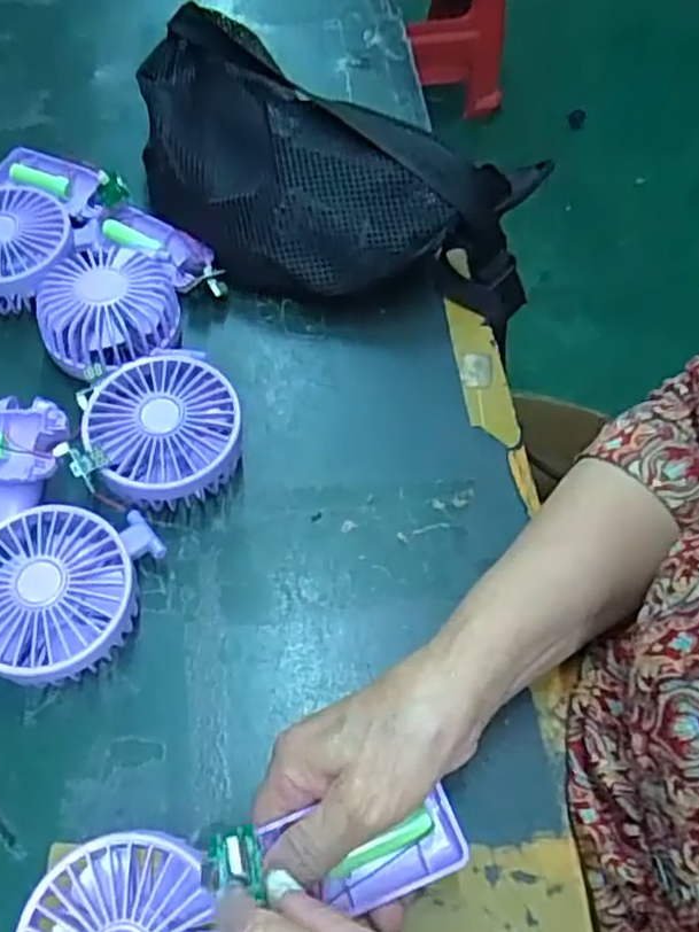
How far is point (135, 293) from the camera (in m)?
0.46
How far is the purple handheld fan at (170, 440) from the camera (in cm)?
42.6
